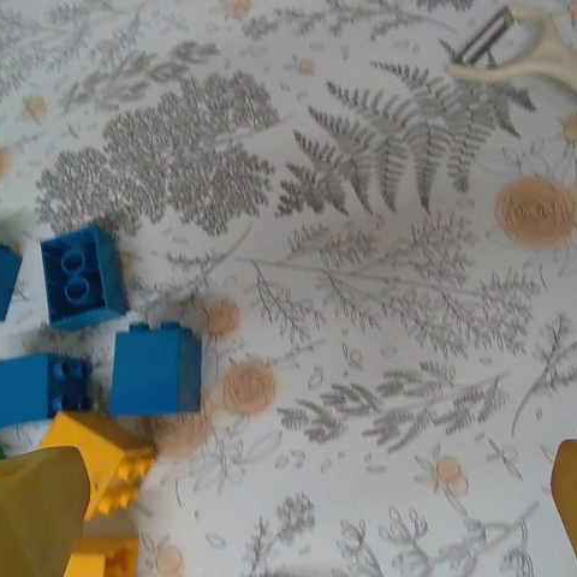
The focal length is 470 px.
(1) To center the peeler on the gripper's axis, what sideways and vertical motion is required? In mm, please. Answer in JSON. Count left and up as positive.
Solution: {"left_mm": -139, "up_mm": 71}
(2) hmm, the blue legos... left of my hand or right? Answer in JSON.
Solution: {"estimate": "left"}
(3) Is the gripper going to be short of the peeler even after moving 400mm in the direction it points? Answer in JSON.
Solution: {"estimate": false}
